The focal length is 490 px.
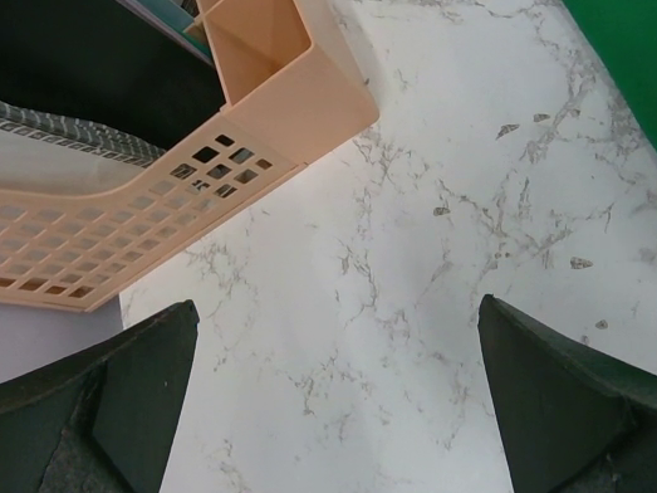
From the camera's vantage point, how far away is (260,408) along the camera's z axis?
33.9cm

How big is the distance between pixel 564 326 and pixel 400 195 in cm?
12.7

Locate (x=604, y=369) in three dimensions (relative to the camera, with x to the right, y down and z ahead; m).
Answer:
(0.051, 0.023, 0.089)

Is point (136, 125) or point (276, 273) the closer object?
point (136, 125)

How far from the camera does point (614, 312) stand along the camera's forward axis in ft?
0.805

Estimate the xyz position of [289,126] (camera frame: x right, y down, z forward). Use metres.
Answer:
(-0.025, -0.077, 0.319)

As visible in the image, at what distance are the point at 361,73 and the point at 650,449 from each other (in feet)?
1.093

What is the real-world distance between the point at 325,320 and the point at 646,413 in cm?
26.8

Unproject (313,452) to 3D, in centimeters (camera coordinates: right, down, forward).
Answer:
(-1.0, 13.1, 31.2)

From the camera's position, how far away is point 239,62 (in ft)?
1.096

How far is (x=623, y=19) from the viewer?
265 millimetres

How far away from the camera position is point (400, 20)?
0.354 metres

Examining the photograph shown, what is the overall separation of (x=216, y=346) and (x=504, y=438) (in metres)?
0.279

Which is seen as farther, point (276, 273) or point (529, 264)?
point (276, 273)

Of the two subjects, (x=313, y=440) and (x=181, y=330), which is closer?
(x=181, y=330)

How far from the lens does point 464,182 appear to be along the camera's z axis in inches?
11.88

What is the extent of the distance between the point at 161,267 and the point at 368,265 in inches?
7.65

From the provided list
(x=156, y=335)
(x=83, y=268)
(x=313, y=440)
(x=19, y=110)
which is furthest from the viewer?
(x=83, y=268)

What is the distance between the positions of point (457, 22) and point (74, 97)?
0.808 ft

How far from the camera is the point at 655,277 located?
24.0 cm

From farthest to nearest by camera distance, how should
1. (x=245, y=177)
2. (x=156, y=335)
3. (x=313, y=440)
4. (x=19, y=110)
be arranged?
(x=245, y=177) → (x=313, y=440) → (x=19, y=110) → (x=156, y=335)

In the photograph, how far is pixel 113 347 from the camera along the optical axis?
4.14 inches

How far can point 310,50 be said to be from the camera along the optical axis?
270 millimetres
